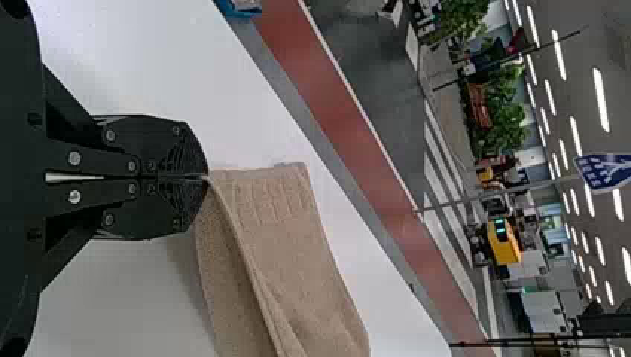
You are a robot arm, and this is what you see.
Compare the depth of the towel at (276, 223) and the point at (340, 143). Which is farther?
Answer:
The point at (340, 143), I'd say.
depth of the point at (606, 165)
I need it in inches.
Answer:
Close to 104.2 in.
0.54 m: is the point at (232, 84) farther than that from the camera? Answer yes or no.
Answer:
no
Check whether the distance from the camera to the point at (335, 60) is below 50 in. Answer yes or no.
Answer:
no
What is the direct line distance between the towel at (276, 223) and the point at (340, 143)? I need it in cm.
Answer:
235.3 cm or so.
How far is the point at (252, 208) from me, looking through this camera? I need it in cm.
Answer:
Roughly 35.8 cm from the viewpoint.
